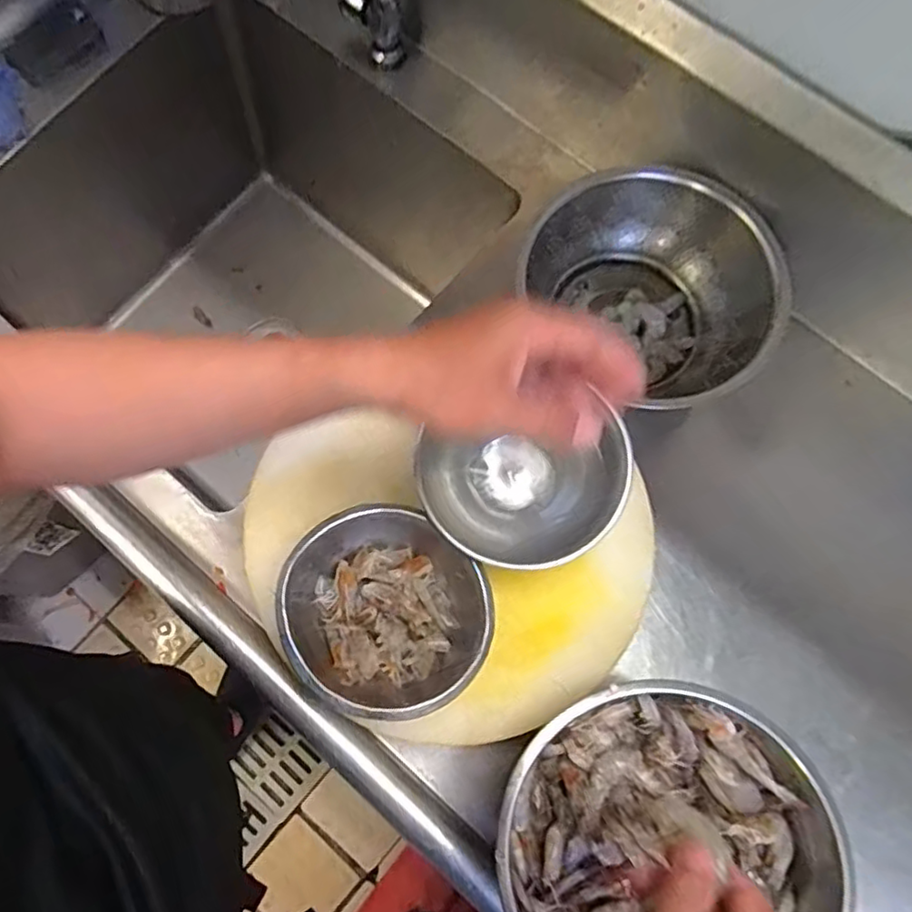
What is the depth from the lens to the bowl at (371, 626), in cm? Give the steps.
Edges: (275, 607), (493, 607)
Real size parallel to the image plane ≈ 18.2 cm
Apparent size = 493 - 275 = 218 px
Focal length ≈ 640 px
Distance = focal length * real size / apparent size = 640 * 18.2 / 218 = 53.4 cm
